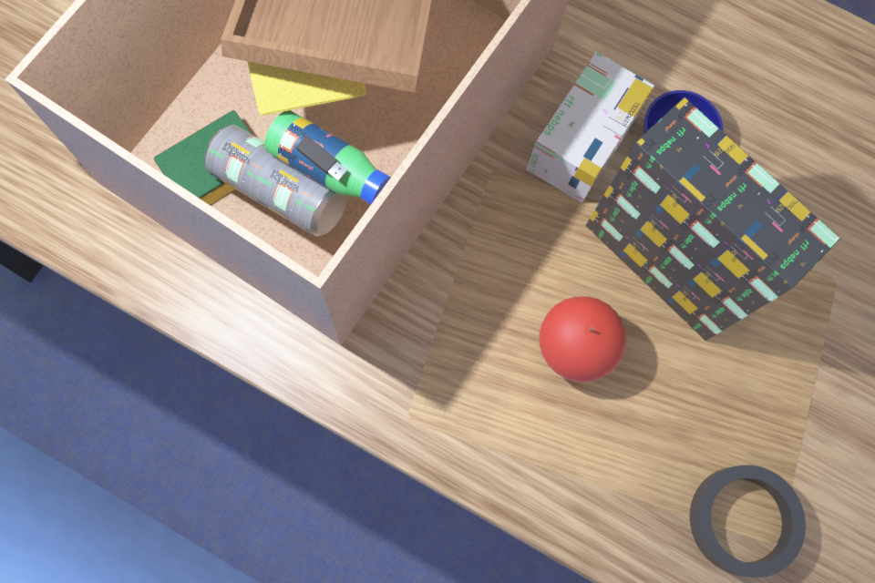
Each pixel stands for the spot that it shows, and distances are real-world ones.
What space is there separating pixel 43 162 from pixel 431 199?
0.404 meters

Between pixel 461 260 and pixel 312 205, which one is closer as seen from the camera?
pixel 312 205

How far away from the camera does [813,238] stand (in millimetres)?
695

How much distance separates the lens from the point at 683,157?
70.8cm

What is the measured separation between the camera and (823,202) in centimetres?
92.7

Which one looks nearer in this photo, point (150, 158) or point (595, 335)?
point (595, 335)

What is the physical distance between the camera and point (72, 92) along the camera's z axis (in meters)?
0.766

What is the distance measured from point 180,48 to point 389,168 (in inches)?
9.35

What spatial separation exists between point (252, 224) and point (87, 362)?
707 mm

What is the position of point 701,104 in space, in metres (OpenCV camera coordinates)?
(0.274, -0.195, 0.923)

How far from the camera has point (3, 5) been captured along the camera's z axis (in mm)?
951

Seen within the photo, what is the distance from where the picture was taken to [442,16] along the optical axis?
0.963m

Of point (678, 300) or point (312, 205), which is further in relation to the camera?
point (678, 300)

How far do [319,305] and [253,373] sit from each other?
0.168m

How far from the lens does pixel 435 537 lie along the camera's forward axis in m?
1.407

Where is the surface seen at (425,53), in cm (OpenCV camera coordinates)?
(-1.3, -25.5, 95.1)

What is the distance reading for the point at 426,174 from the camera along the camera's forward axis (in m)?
0.758
